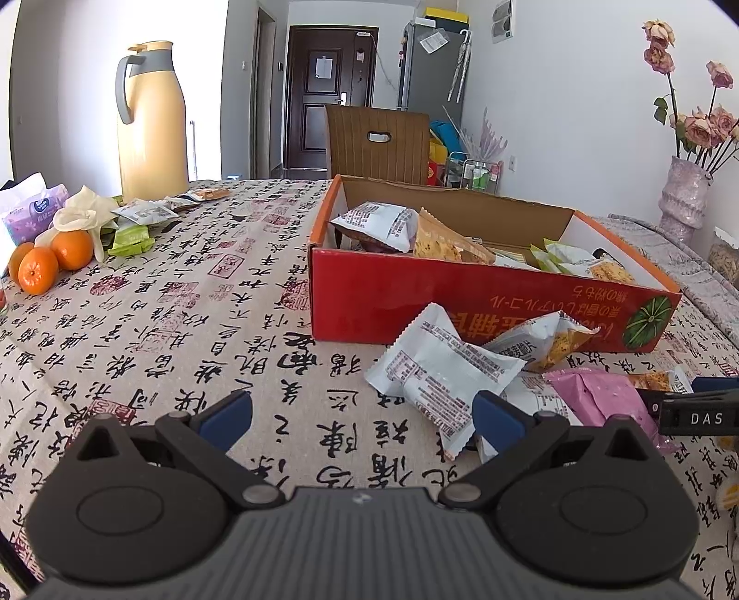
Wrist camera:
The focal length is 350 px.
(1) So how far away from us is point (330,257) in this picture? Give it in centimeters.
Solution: Its depth is about 19.8 centimeters.
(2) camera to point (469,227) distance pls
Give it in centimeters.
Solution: 41.6 centimeters or so.
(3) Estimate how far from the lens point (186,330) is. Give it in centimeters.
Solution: Roughly 23.3 centimeters.
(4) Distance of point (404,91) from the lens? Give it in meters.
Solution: 2.542 meters.
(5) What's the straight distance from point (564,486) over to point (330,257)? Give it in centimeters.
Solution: The distance is about 16.9 centimeters.
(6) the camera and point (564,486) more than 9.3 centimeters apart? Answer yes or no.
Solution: no
